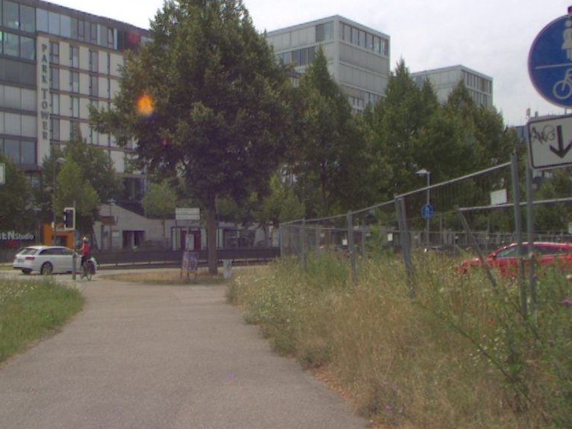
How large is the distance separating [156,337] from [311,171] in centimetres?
3369

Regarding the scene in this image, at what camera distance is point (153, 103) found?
31105 millimetres

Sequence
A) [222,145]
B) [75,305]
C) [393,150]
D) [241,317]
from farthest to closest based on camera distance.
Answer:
[393,150]
[222,145]
[75,305]
[241,317]

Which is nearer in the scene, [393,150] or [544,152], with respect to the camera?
[544,152]

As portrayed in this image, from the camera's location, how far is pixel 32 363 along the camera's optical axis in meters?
8.99

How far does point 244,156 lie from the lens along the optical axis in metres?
31.7

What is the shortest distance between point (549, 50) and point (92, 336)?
345 inches

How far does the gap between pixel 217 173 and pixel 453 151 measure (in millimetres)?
21525

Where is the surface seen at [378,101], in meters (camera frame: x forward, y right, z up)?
(52.75, 6.21, 7.47)

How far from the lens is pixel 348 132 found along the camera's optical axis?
41792mm

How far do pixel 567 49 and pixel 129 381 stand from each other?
16.9 feet

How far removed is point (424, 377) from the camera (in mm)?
5934

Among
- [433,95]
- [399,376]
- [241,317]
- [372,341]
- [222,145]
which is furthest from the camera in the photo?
[433,95]

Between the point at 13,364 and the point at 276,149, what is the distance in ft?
73.8

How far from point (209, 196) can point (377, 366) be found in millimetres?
29336

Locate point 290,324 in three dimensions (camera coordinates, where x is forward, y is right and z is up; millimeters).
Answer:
(10435, 49, -1492)

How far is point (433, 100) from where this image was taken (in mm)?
51449

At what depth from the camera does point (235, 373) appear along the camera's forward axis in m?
8.20

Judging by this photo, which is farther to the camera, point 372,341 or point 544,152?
point 372,341

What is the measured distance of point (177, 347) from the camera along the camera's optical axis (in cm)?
1041

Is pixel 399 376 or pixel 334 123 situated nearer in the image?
pixel 399 376

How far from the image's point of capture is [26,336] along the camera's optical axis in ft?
36.4

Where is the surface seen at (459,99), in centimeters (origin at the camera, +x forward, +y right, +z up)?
(5954, 1305, 844)
